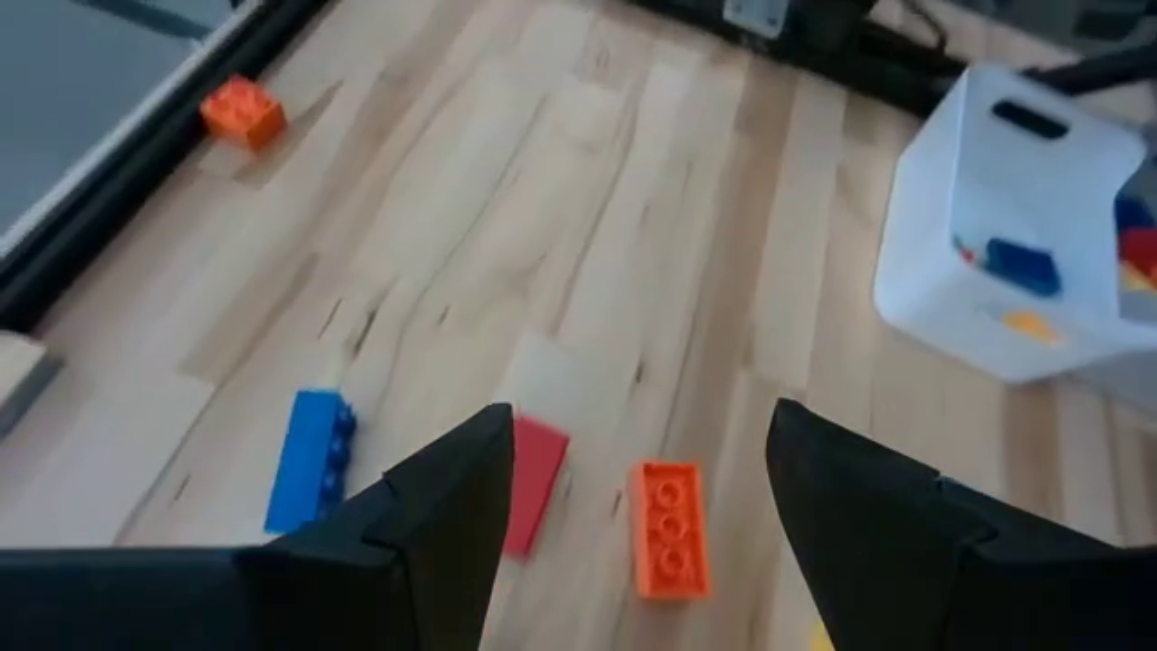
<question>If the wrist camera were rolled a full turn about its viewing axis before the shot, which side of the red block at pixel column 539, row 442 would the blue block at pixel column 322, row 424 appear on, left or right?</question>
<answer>left</answer>
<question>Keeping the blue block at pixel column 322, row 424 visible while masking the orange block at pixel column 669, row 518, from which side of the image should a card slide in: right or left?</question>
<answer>right</answer>
